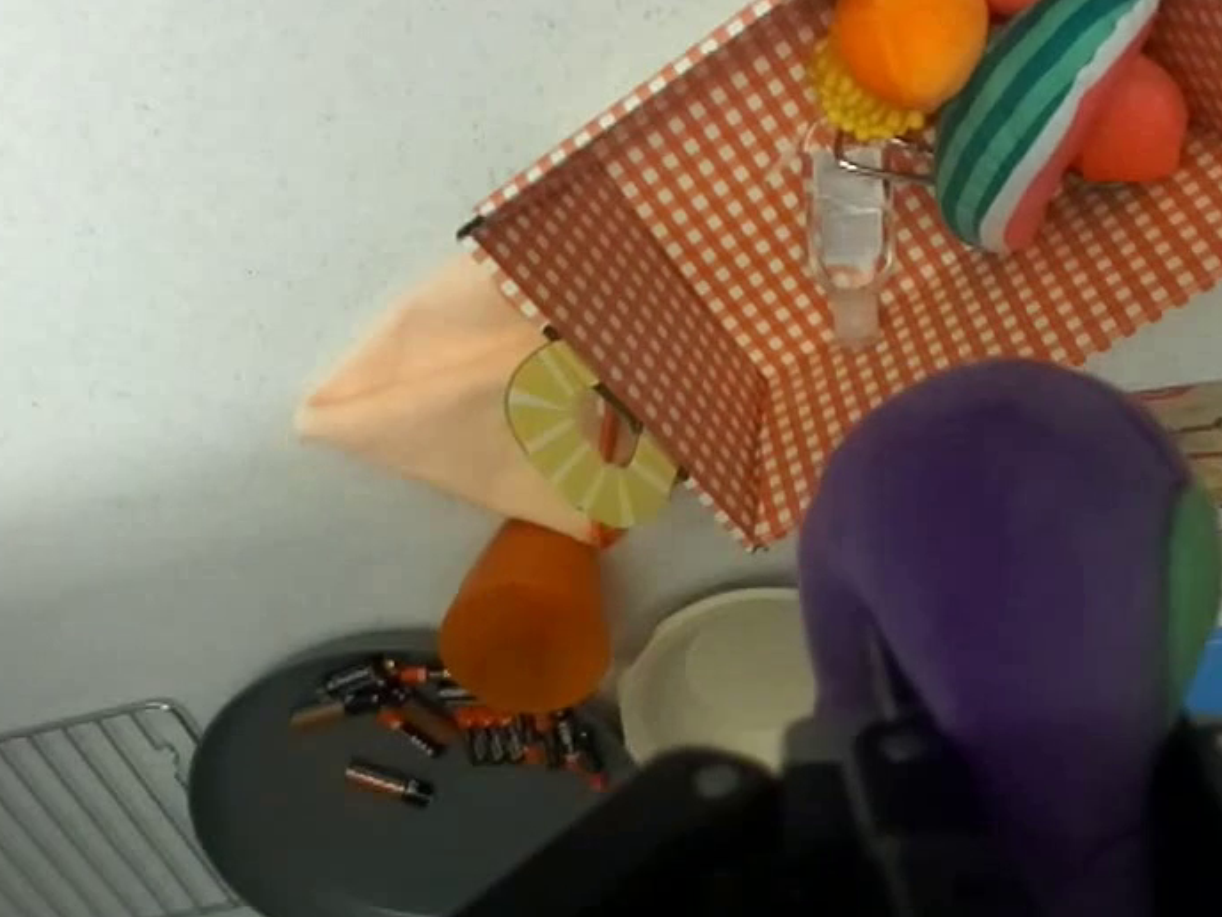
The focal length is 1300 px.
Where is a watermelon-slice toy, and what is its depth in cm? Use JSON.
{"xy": [1036, 96], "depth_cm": 46.0}
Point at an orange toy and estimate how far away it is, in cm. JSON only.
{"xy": [910, 27], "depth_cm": 45.5}
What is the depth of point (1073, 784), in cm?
13.0
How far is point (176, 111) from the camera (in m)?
0.541
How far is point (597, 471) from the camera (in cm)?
50.9
